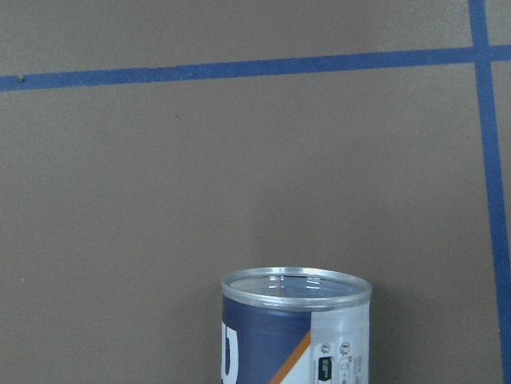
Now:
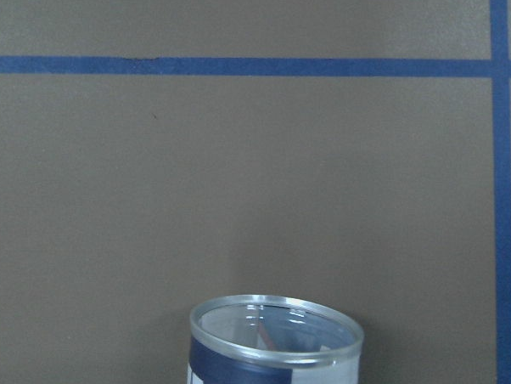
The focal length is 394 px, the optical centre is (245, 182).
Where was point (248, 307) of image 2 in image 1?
[270, 278]
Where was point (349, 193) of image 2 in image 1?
[353, 173]
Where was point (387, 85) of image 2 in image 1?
[381, 75]
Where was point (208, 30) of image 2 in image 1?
[220, 38]
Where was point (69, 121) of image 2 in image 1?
[104, 125]
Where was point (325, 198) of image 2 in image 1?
[332, 178]
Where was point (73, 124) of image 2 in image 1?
[108, 128]
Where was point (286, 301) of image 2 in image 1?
[303, 271]
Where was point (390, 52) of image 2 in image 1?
[381, 46]
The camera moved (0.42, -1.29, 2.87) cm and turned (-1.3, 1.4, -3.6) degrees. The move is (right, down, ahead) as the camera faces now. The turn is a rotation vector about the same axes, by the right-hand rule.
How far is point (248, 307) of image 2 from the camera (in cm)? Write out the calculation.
In image 1: (270, 278)
Lens distortion: small
Without the rotation = (270, 278) rotated by (1.3, -1.4, 3.6) degrees = (254, 270)
Parallax in y = 270 - 307 = -37 px
Pixels from centre = 270 - 182 = 88 px
Depth = (focal length × move down - pixels from centre × move ahead) / parallax = (394 × (-1.29) - 88 × 2.87) / (-37) = (-508.26 - 252.56) / (-37) = -760.82 / (-37) = 20.6 cm
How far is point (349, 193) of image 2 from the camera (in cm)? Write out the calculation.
In image 1: (353, 173)
Lens distortion: small
Without the rotation = (353, 173) rotated by (1.3, -1.4, 3.6) degrees = (343, 171)
Parallax in y = 171 - 193 = -22 px
Pixels from centre = 171 - 182 = -11 px
Depth = (focal length × move down - pixels from centre × move ahead) / parallax = (394 × (-1.29) - (-11) × 2.87) / (-22) = (-508.26 - (-31.57)) / (-22) = -476.69 / (-22) = 21.7 cm
